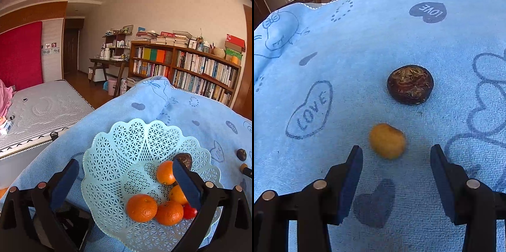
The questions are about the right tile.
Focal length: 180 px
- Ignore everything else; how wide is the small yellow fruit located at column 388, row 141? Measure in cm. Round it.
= 3
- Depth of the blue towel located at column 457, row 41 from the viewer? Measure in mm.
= 200
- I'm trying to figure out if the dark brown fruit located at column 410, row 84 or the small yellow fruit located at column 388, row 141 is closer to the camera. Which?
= small yellow fruit
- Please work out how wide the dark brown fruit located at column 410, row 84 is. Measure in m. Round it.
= 0.04
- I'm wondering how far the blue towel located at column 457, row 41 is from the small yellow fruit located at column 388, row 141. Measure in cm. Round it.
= 15
